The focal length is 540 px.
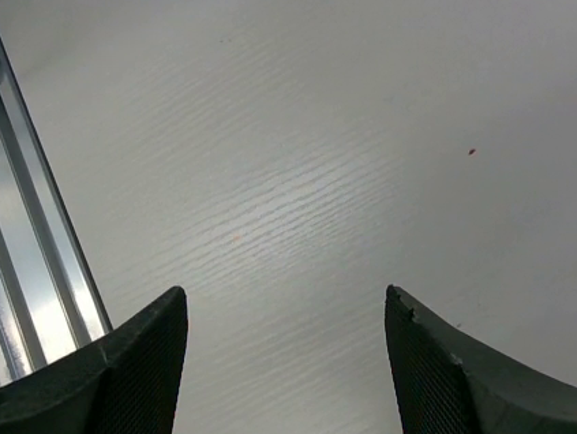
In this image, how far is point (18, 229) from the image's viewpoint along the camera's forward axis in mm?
309

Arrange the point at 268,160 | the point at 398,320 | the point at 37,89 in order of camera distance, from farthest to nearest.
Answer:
the point at 37,89 > the point at 268,160 > the point at 398,320

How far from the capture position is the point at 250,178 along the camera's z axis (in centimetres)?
28.1

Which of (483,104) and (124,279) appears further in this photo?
(124,279)

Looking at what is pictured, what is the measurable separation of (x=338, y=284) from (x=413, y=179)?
63 millimetres

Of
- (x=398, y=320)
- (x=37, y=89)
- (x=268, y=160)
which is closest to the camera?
(x=398, y=320)

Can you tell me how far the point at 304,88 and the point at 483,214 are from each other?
0.11 m

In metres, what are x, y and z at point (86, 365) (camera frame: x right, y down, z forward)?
(-0.035, 0.026, 0.092)

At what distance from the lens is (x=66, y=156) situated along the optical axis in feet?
1.02

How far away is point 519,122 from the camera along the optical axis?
0.25 metres

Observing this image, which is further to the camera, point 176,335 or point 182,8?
point 182,8

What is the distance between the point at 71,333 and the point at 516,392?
26.4 cm

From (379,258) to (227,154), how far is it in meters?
0.10

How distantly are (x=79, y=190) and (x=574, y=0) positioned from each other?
10.88 inches

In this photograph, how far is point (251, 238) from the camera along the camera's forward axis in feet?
0.90

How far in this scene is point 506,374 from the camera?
8.6 cm

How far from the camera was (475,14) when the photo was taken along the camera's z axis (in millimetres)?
266

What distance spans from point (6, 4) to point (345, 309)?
288 millimetres

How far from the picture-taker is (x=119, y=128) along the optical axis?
0.30 m

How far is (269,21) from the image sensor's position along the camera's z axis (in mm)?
294

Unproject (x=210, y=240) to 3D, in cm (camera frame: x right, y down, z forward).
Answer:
(-4.1, 1.3, 28.0)

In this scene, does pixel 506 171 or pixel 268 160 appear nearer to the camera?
pixel 506 171

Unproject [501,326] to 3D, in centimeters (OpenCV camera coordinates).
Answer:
(9.6, 5.0, 23.9)
